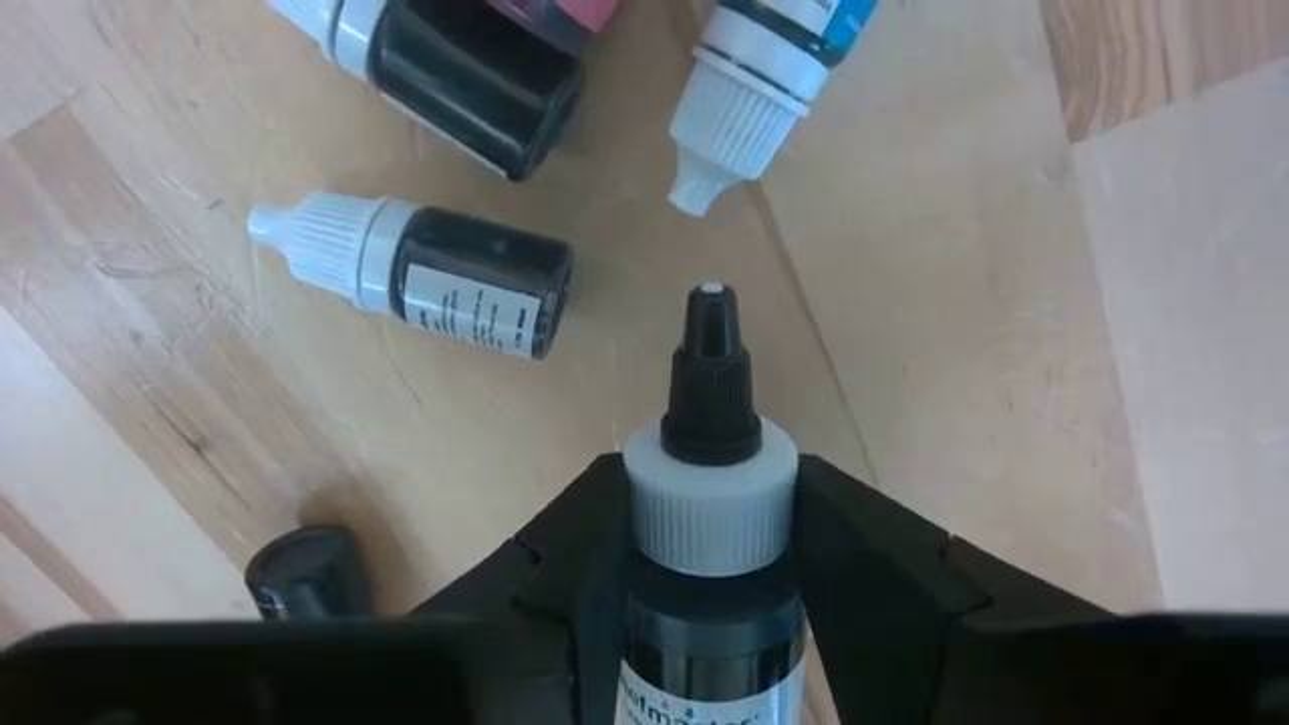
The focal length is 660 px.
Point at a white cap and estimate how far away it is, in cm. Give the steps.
Location: (337, 234)
Edge pixels: (315, 284), (336, 193)
Span in pixels = sqrt((336 - 315)**2 + (284 - 193)**2) = 93 px
Actual span ~ 1.4 cm
Depth = focal length * actual span / span in pixels = 660 * 1.4 / 93 = 9.9 cm
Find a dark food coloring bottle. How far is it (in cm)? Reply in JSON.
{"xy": [713, 601], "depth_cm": 9.6}
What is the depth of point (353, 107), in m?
0.102
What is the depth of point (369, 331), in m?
0.118
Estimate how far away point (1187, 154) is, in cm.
9.7
